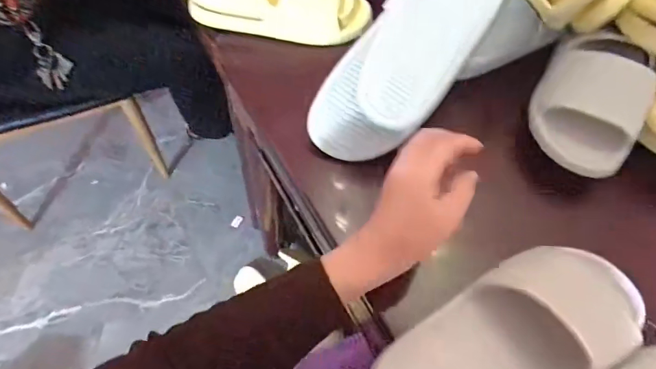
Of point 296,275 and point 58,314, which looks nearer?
point 296,275

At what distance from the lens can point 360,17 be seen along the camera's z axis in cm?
58.3

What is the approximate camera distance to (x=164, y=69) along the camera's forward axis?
4.126 ft

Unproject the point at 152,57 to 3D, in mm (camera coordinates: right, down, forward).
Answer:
(-518, -375, 1224)

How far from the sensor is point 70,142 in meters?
1.463

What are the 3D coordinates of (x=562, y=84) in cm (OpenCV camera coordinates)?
(25.8, -11.1, 46.7)

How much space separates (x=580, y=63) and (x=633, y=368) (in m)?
0.302

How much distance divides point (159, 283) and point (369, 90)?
1.003m

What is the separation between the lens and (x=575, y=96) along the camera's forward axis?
46.3 cm

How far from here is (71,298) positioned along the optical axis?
1199 millimetres

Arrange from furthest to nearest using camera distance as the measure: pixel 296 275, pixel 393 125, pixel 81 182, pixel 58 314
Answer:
pixel 81 182, pixel 58 314, pixel 393 125, pixel 296 275

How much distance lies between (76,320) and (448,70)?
1.202 m

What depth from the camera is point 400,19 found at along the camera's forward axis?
45.5 centimetres

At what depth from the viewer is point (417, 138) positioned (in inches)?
14.55

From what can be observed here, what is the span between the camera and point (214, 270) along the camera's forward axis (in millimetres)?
1241

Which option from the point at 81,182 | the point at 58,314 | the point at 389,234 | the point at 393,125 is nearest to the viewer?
the point at 389,234

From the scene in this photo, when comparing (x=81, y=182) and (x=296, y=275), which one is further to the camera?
(x=81, y=182)

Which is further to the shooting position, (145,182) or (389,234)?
(145,182)

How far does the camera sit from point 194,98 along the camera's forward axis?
132.2cm

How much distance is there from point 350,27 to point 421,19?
0.137 meters

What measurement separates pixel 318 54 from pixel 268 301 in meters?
0.350

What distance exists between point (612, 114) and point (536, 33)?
17.0 cm

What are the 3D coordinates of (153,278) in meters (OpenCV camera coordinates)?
(-0.490, 0.261, 1.206)
